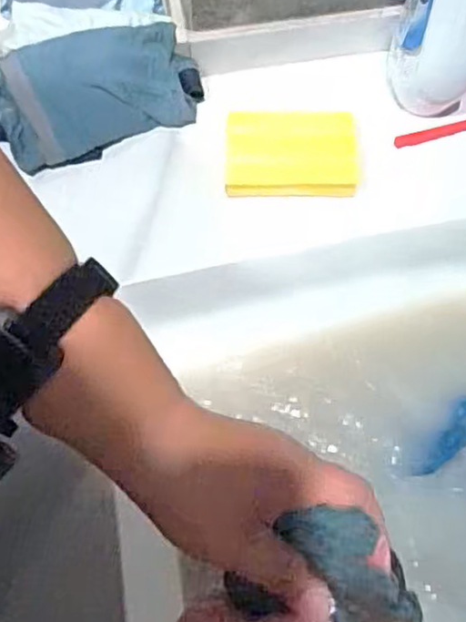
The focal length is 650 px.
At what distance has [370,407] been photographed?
537 mm

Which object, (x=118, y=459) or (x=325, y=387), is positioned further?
(x=325, y=387)

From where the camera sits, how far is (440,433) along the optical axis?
52.6cm

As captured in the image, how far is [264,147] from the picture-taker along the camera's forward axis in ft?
1.69

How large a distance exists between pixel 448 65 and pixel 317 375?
27.9 centimetres

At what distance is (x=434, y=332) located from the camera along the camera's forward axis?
53.8cm

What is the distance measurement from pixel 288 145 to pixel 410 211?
11.3cm

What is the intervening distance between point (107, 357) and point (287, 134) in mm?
273

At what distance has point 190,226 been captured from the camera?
51.4 centimetres

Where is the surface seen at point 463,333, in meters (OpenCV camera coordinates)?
(0.189, 0.017, 0.535)

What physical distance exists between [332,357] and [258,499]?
0.24m

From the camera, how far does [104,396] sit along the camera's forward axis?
309 millimetres

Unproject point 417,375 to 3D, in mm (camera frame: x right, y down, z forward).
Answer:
(150, 49, 538)

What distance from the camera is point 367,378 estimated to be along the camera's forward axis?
1.778 feet

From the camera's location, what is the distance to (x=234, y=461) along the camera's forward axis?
325 millimetres

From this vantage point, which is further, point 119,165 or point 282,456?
point 119,165

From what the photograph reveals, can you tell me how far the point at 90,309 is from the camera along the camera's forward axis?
0.31 metres

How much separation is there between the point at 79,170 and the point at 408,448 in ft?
1.12

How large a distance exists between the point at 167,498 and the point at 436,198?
0.33m

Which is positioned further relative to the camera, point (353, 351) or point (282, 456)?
point (353, 351)

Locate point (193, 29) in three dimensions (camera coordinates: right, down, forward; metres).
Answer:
(-0.035, -0.240, 0.520)
